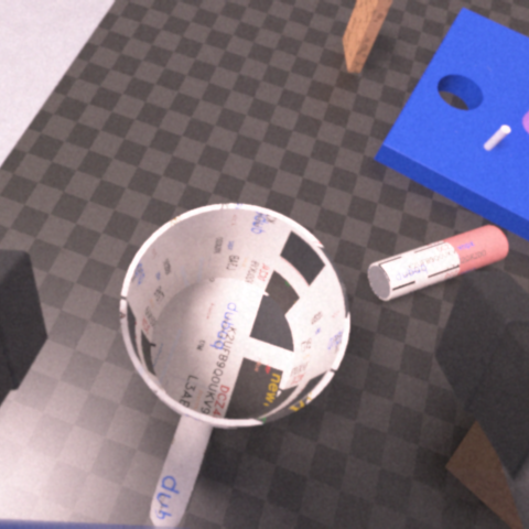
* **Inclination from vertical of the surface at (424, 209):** 90°
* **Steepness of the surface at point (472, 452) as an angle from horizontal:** 90°
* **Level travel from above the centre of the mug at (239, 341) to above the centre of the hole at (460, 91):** 20 centimetres
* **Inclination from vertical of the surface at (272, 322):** 90°
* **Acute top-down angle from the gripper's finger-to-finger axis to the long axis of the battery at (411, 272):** 23°
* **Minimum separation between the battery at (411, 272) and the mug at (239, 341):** 5 centimetres
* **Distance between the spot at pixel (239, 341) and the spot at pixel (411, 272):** 8 centimetres
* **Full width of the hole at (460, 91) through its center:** 3 centimetres
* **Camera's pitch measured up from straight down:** 24°
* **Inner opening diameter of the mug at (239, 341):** 7 centimetres
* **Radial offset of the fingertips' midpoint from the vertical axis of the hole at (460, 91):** 21 centimetres
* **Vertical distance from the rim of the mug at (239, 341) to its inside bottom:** 6 centimetres
